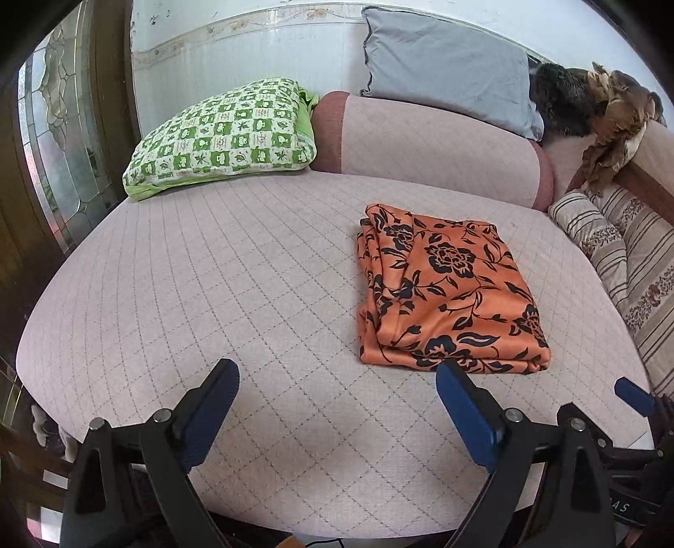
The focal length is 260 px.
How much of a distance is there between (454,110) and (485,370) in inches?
31.11

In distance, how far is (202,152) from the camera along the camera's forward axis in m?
0.483

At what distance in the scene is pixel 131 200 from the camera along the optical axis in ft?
1.613

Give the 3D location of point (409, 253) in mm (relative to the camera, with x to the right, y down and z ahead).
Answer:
(85, -44, 297)

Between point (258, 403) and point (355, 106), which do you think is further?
point (355, 106)

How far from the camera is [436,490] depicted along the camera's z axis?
5.15 inches

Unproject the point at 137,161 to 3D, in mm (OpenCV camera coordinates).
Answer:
(-500, -322, 442)

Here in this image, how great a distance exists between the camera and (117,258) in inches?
11.93

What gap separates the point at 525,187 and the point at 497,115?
260 millimetres

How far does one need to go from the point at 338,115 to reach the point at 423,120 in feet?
0.782

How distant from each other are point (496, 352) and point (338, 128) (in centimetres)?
65.2

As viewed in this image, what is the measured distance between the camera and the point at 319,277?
29.2cm

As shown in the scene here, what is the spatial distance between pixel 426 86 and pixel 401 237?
0.650m

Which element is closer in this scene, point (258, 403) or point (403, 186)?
point (258, 403)

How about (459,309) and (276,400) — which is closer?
(276,400)

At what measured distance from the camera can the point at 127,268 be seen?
28.4 cm

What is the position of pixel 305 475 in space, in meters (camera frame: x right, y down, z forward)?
(-0.022, 0.124, 0.141)

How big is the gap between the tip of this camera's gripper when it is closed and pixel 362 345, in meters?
0.090

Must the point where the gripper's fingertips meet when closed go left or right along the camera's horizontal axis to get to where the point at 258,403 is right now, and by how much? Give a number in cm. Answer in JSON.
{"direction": "left", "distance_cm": 6.0}

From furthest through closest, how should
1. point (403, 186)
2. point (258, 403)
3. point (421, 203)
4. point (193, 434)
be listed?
point (403, 186), point (421, 203), point (258, 403), point (193, 434)

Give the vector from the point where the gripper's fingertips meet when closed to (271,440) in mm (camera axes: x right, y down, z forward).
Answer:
(-47, 72, 27)

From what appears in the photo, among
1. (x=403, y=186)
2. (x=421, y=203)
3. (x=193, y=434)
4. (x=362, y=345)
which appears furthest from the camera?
(x=403, y=186)

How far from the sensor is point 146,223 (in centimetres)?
38.4

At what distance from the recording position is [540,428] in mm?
55

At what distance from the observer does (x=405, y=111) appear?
1.936 ft

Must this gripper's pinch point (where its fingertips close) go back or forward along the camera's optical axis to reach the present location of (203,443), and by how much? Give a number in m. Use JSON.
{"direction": "back", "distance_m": 0.062}

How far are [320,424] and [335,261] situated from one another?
0.657ft
